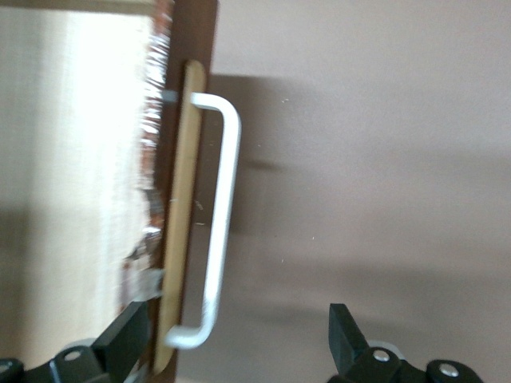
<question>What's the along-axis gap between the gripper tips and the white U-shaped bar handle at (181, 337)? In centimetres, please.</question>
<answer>3</answer>
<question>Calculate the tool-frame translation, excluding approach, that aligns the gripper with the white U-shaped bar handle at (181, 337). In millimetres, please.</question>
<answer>left 40 and down 34</answer>
